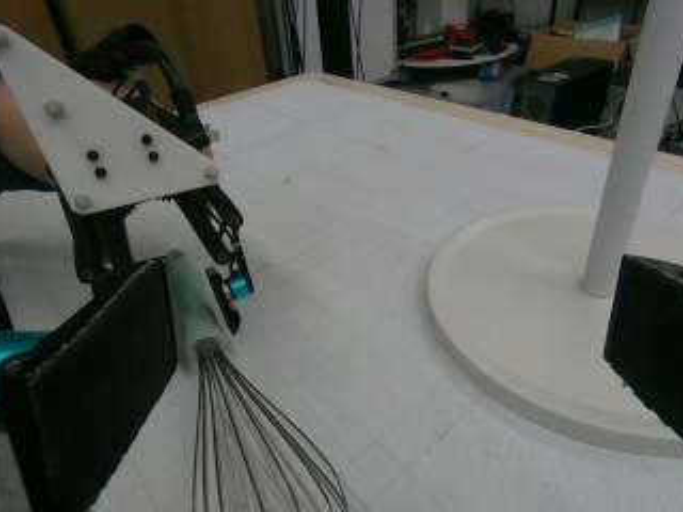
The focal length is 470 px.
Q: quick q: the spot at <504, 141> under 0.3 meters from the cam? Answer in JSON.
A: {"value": false}
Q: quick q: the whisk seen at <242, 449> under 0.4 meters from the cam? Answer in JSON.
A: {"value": true}
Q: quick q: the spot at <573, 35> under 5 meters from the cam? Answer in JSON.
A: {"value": true}
